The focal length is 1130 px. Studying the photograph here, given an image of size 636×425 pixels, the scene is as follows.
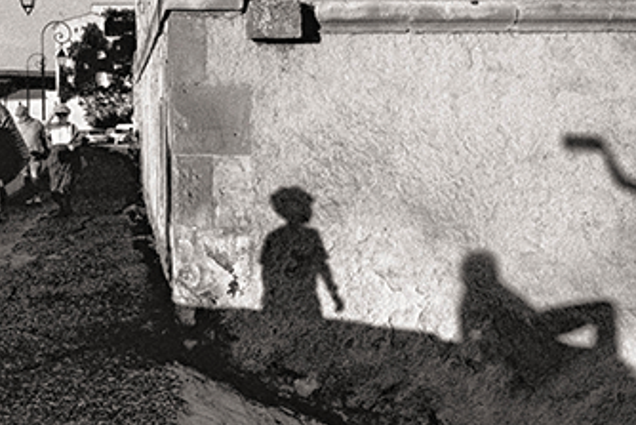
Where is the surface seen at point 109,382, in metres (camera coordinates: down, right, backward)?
(0.86, -1.05, -5.78)

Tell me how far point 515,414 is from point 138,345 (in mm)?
2222

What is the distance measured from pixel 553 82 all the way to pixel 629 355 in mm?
1669

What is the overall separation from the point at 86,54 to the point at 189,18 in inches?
1619

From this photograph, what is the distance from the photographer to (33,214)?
1517cm

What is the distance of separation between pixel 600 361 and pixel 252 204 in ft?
7.34

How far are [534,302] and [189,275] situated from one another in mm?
2009

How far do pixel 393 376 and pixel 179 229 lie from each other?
1.49 metres

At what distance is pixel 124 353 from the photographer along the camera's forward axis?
633 centimetres

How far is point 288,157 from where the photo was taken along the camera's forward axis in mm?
6532

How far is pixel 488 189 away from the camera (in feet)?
21.6

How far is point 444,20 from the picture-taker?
21.4ft

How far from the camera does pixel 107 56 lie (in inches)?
1598

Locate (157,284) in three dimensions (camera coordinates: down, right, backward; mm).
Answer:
(481, -1063, -7571)

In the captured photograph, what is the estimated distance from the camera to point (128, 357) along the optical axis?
20.5 feet

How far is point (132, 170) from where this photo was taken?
19.8 m

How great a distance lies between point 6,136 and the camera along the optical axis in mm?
5817

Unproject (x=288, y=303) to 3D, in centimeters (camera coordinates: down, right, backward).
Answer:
(52, -17, -650)
